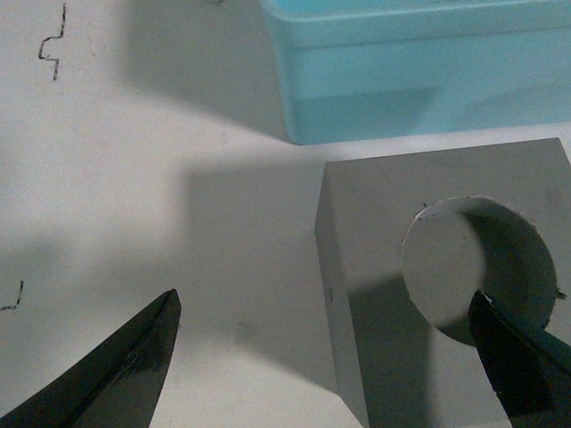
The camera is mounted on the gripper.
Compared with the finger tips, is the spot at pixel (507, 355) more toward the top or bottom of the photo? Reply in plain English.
The spot at pixel (507, 355) is closer to the bottom edge than the finger tips.

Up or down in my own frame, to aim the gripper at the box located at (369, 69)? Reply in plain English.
To aim directly at the box located at (369, 69), the end effector must shift, in its own frame, up.

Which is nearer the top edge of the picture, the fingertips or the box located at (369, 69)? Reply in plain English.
The box located at (369, 69) is closer to the top edge than the fingertips.

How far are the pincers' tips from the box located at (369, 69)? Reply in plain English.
The gap between the jaw tips and the box located at (369, 69) is about 10.4 cm.

